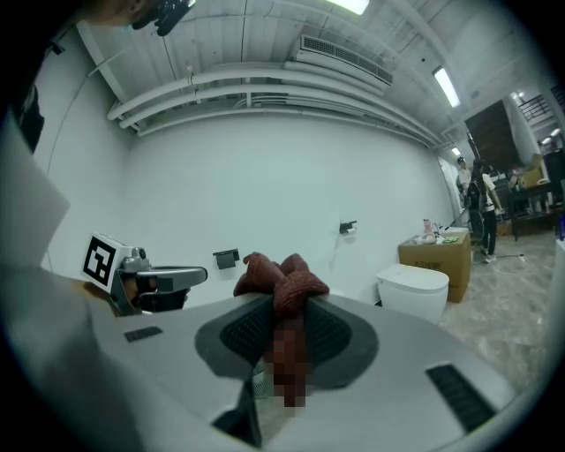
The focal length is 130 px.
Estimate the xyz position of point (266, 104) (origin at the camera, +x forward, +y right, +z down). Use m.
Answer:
(1.216, -0.254, -1.372)

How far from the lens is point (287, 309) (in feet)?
0.28

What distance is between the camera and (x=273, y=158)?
1208mm

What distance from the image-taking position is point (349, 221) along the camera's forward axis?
1.32 metres

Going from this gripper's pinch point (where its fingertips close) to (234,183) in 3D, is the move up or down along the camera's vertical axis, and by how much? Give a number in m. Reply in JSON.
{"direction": "up", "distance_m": 0.415}

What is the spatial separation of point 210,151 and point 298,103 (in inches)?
45.97

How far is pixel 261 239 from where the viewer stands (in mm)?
1094

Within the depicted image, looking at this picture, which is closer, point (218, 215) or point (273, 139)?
point (218, 215)

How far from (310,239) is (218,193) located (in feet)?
2.95

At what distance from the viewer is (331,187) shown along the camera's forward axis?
132.0cm

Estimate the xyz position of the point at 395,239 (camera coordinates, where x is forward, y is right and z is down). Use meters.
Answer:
(1.472, 1.387, 0.195)

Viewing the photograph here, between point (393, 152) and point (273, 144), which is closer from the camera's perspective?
point (273, 144)

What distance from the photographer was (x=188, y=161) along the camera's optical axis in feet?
3.32

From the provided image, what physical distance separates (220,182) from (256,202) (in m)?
0.37

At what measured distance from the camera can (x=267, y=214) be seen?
3.706 ft

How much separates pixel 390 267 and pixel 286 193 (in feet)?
4.62

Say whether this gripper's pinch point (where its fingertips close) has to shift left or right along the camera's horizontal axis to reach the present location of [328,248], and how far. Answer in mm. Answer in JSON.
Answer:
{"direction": "right", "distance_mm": 390}

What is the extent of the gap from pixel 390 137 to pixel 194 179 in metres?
3.05

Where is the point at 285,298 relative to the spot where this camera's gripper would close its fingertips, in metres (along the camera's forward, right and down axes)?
(-0.022, 0.005, -0.002)

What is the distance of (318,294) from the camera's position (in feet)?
0.29

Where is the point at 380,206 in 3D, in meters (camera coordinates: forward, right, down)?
(1.464, 1.133, -0.230)

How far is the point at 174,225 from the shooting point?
0.93 m

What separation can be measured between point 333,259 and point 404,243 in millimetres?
1151

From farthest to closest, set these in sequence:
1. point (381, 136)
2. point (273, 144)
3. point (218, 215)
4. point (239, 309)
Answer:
point (381, 136)
point (273, 144)
point (218, 215)
point (239, 309)

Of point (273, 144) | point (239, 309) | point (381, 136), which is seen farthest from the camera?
point (381, 136)

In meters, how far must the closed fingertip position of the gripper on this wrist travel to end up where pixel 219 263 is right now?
0.97

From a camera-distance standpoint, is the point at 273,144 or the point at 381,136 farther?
the point at 381,136
